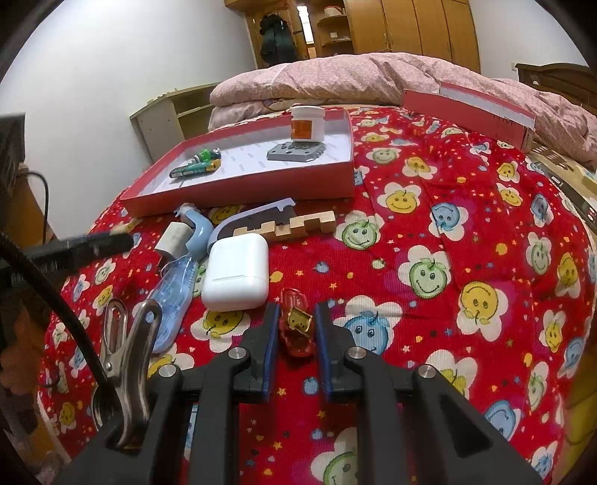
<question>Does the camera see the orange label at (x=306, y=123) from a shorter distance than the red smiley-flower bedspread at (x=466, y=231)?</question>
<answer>No.</answer>
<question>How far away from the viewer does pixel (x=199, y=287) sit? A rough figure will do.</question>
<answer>Around 6 inches.</answer>
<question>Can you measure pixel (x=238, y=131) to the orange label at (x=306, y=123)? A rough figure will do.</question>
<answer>Around 5 inches.</answer>
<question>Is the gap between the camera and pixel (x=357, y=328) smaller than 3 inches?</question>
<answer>No.</answer>
